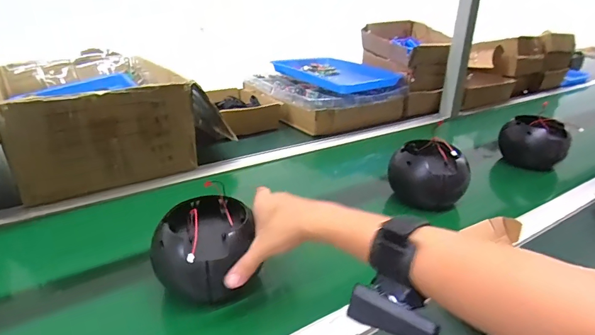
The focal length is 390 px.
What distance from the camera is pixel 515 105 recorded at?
1349 mm

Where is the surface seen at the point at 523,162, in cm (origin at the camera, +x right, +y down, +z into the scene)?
(49.9, -1.0, 85.4)

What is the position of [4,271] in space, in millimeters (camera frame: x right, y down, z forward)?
(-494, 174, 652)

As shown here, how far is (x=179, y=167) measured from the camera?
74.6 cm

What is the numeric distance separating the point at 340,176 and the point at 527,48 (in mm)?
930

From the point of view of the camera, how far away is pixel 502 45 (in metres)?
1.251

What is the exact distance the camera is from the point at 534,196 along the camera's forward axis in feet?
2.853

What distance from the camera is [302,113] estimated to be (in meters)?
0.941

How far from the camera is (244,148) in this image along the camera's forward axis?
1.004 metres

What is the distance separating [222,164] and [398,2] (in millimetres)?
887

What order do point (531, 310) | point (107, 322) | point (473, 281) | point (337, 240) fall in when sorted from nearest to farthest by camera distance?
1. point (531, 310)
2. point (473, 281)
3. point (337, 240)
4. point (107, 322)

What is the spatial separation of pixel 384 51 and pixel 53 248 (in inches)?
36.40

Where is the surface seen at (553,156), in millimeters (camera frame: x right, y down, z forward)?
(543, -23, 822)

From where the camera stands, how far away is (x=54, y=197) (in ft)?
2.078

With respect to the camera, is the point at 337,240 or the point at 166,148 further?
the point at 166,148

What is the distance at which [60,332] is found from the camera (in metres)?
0.715

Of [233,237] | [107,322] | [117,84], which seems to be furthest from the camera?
[117,84]

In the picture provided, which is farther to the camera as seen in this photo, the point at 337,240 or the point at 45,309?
the point at 45,309

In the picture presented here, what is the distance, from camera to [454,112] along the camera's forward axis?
1109mm

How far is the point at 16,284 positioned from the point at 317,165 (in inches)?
26.76

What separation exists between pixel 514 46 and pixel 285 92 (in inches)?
31.42

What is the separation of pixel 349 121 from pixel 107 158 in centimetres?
53.4
